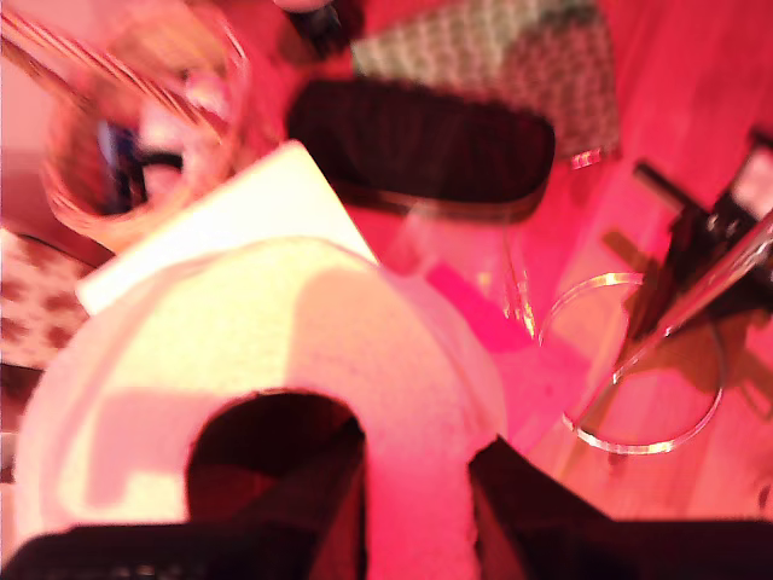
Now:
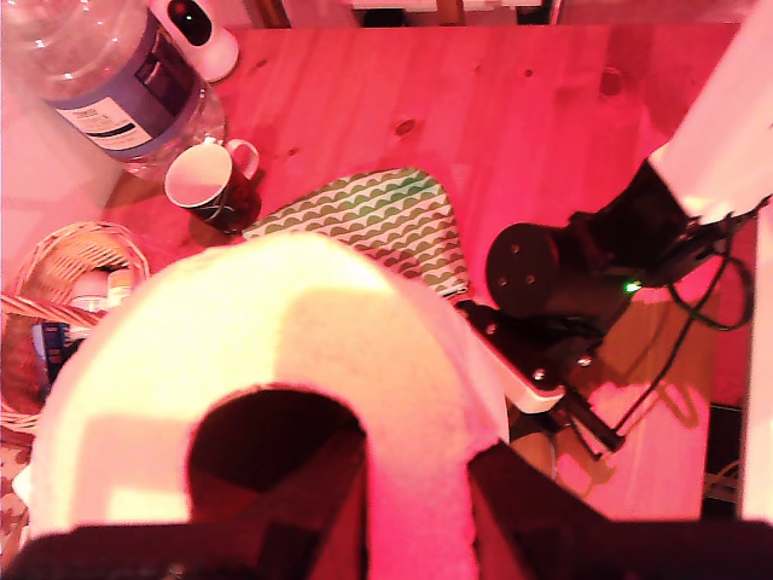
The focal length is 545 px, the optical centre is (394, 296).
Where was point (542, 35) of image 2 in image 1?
out of view
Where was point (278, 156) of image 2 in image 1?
out of view
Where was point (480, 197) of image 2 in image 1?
[644, 37]
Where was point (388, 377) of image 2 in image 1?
moved
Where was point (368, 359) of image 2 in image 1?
moved
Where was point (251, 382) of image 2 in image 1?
moved
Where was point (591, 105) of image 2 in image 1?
out of view
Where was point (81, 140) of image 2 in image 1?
out of view
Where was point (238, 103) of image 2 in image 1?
out of view
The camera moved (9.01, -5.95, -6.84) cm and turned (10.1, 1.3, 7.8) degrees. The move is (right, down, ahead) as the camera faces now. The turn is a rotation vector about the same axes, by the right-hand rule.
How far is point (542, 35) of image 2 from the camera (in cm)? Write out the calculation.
Same point in image 1: out of view, so can't triangulate
Depth by eye ≈ 65.3 cm
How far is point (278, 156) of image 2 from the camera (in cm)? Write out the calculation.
Same point in image 1: out of view, so can't triangulate
Depth by eye ≈ 69.3 cm
